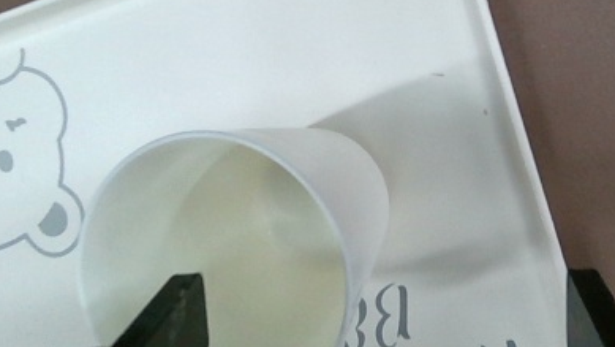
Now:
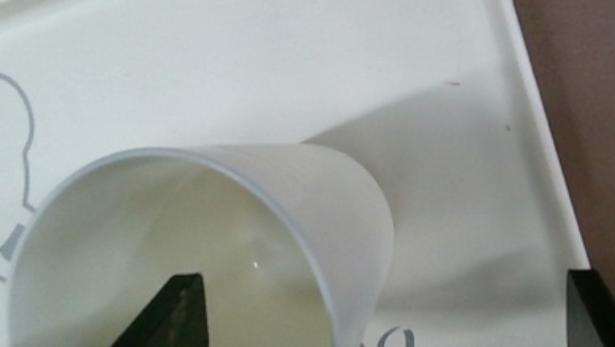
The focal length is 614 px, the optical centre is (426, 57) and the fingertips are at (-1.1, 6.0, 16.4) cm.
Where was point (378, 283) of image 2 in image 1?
[376, 246]
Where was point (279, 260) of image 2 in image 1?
[289, 228]
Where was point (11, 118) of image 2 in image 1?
[46, 108]
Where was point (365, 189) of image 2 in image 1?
[365, 166]
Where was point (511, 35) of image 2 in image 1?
[487, 34]
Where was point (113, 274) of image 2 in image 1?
[154, 247]
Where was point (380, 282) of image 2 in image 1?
[377, 246]
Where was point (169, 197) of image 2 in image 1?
[199, 176]
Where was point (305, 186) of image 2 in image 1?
[316, 164]
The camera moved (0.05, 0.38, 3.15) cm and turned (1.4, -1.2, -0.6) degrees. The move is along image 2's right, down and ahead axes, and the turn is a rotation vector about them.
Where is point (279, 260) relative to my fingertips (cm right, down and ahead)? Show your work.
Same point in image 1: (289, 228)
Lens distortion: small
Without the rotation = (289, 228) rotated by (-1.4, 1.2, 0.6) degrees = (300, 242)
Parallax in x = 300 − 279 = 21 px
Pixels from centre = 300 − 426 = -126 px
Depth = (focal length × move right − pixels from centre × move ahead) ÷ parallax = (614 × 0.05 − (-126) × 3.15) ÷ 21 = (30.7 − (-396.9)) ÷ 21 = 427.6 ÷ 21 = 20.4 cm
Right of the camera = (x − centre x) × depth ÷ focal length = (279 − 426) × 20.4 ÷ 614 = -4.9 cm
Down from the camera = (y − centre y) × depth ÷ focal length = (260 − 57) × 20.4 ÷ 614 = 6.7 cm
Offset = (right, down, depth) − fingertips = (-4.9, 6.7, 20.4) − (-1.1, 6.0, 16.4) = (-3.8, 0.7, 4.0) cm
Between the fingers? no
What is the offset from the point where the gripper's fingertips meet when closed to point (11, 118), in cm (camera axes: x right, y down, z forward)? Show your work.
Same point in image 1: (46, 108)
Lens distortion: small
Without the rotation = (46, 108) rotated by (-1.4, 1.2, 0.6) degrees = (62, 119)
Parallax in x = 62 − 11 = 51 px
Pixels from centre = 62 − 426 = -364 px
Depth = (focal length × move right − pixels from centre × move ahead) ÷ parallax = (614 × 0.05 − (-364) × 3.15) ÷ 51 = (30.7 − (-1146.6)) ÷ 51 = 1177.3 ÷ 51 = 23.1 cm
Right of the camera ≈ -15.8 cm
Down from the camera ≈ 2.3 cm
Offset = (right, down, depth) − fingertips = (-15.8, 2.3, 23.1) − (-1.1, 6.0, 16.4) = (-14.7, -3.7, 6.7) cm
Between the fingers? no
